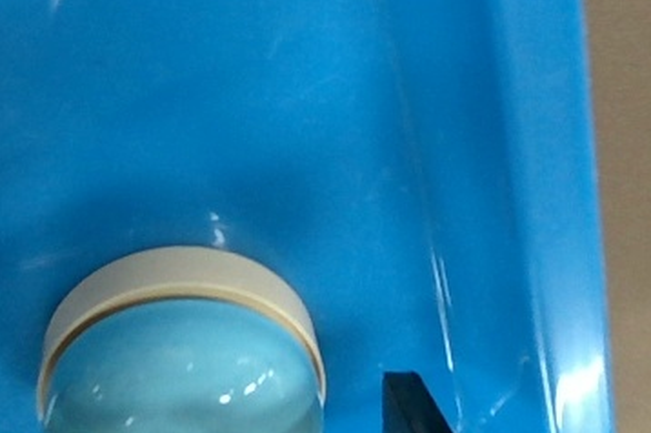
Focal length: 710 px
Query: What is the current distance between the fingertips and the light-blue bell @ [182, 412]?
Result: 3 cm
